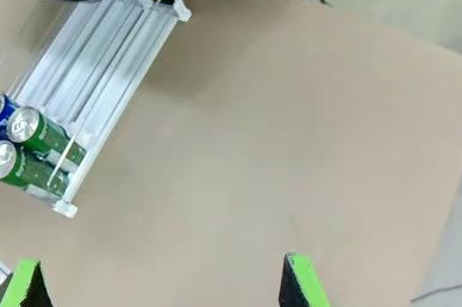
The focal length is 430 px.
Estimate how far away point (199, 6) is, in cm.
69.7
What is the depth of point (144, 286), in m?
0.557
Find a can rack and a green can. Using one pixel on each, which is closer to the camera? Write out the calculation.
Can rack: pixel (81, 80), depth ≈ 71.4 cm
Green can: pixel (10, 163), depth ≈ 52.8 cm
Compare the depths: 52.8 < 71.4
Answer: green can
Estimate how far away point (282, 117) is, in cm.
58.1
